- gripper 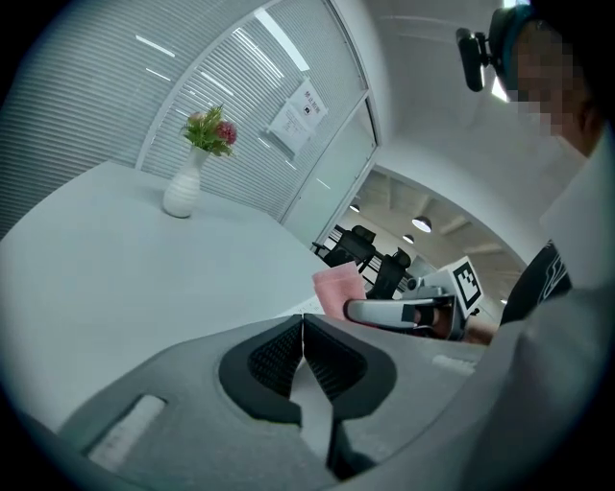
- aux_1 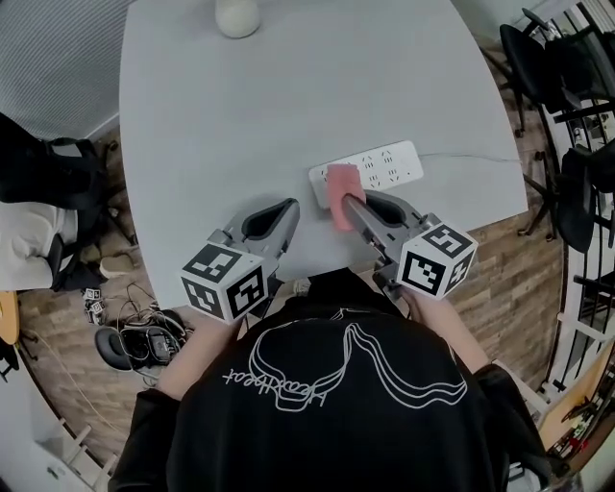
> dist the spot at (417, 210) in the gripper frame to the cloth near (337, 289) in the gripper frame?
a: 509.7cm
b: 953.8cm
a
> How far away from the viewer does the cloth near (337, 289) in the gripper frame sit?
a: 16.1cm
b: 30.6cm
a
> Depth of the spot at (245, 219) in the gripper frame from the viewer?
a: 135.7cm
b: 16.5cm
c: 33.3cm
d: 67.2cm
d
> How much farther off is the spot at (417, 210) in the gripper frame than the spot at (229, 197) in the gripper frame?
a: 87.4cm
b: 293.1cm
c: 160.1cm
b
